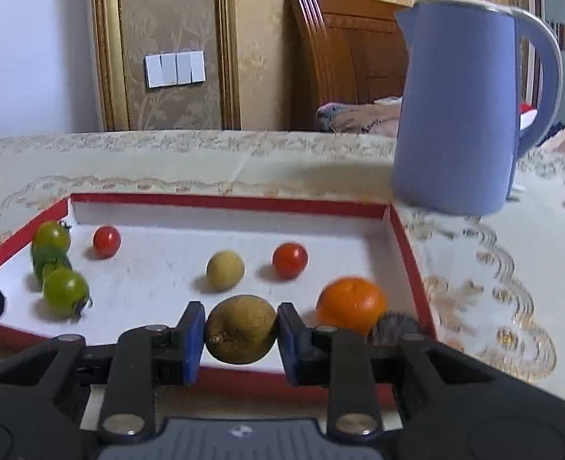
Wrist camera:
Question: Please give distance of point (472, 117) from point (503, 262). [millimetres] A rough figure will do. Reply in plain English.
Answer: Estimated: 153 millimeters.

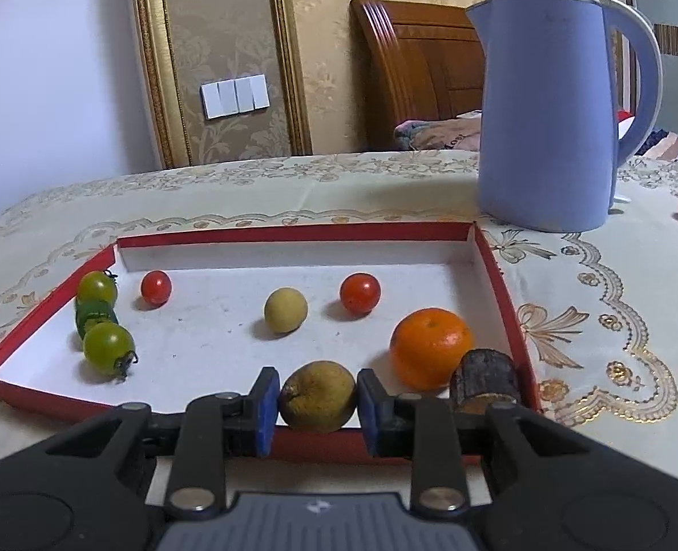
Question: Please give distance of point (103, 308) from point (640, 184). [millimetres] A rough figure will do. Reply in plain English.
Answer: Estimated: 635 millimeters.

